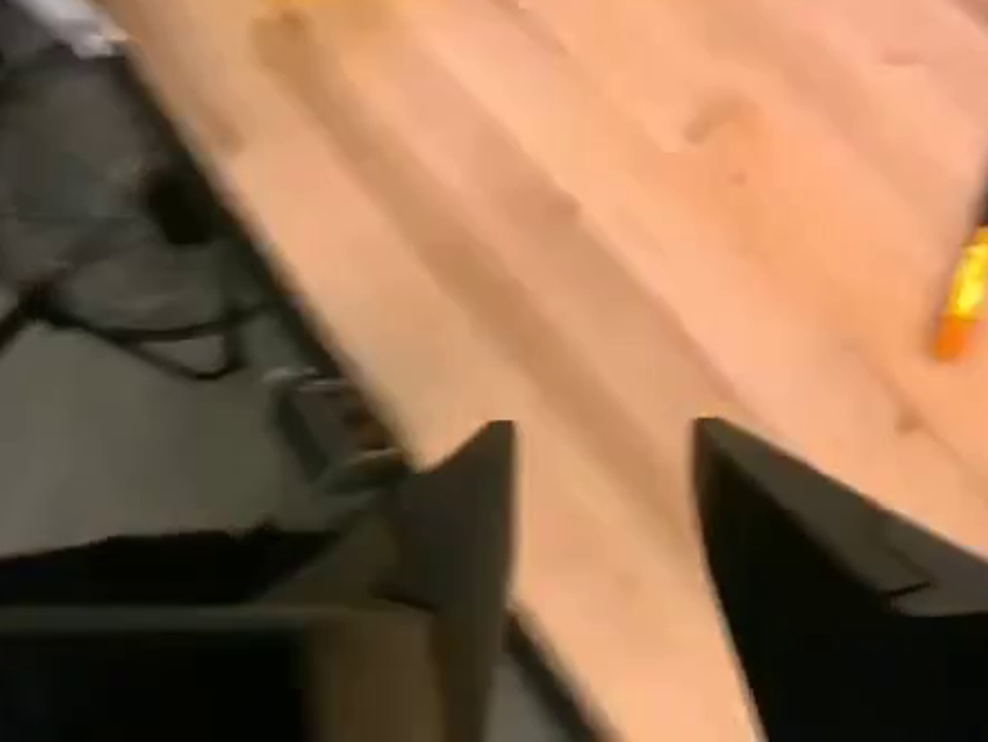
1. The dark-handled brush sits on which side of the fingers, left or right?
right
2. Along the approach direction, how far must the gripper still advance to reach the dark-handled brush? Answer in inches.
approximately 7 inches
